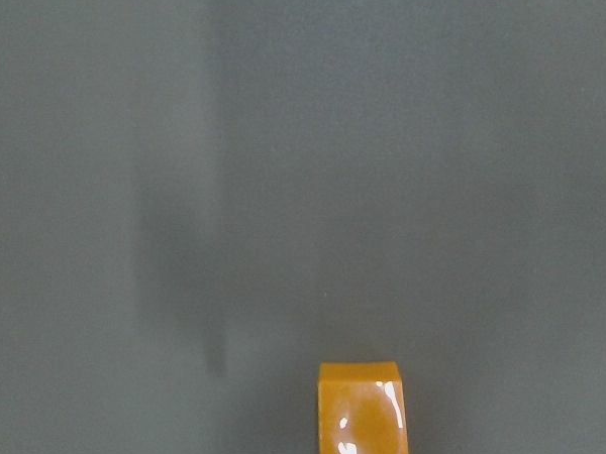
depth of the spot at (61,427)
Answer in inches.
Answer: About 8.4 in.
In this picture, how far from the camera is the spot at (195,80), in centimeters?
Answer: Its depth is about 19.9 cm.
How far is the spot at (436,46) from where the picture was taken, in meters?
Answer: It's roughly 0.192 m from the lens.
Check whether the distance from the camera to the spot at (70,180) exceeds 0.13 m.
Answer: Yes.
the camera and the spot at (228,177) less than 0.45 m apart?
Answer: Yes.
